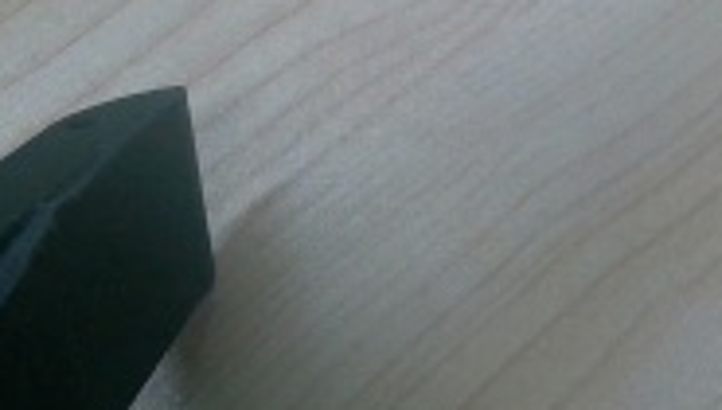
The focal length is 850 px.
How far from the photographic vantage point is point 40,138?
0.275ft

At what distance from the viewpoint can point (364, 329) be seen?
0.352 ft

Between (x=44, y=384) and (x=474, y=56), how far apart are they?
0.07m

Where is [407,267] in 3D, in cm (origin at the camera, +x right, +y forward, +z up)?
(0.6, 10.8, -0.8)

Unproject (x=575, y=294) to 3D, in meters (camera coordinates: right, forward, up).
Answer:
(0.026, 0.103, -0.011)

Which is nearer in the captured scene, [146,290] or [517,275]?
[146,290]

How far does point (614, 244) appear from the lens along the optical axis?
0.10 meters

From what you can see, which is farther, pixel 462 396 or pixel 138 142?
pixel 462 396

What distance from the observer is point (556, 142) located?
10.8cm

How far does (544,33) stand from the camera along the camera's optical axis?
111 mm

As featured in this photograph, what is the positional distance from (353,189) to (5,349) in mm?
51

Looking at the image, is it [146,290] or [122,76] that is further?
[122,76]

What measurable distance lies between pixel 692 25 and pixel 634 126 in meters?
0.02

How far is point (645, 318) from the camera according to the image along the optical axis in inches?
3.97

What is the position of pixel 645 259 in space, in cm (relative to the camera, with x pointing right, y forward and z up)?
(3.5, 10.2, -0.7)

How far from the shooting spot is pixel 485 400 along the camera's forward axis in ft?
0.34

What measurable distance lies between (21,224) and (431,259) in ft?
0.17

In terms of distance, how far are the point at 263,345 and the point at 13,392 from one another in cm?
4.3

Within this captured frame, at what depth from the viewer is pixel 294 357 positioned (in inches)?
4.26

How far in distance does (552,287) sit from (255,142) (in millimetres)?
43

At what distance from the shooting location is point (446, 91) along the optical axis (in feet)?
0.37
